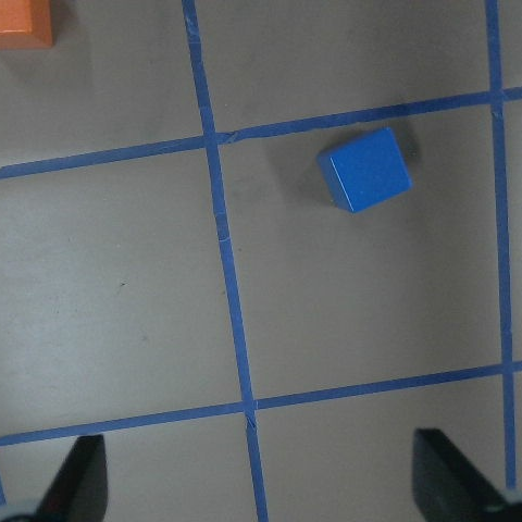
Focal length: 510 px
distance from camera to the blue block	37.6 cm
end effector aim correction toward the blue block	9.6 cm right; 9.8 cm up
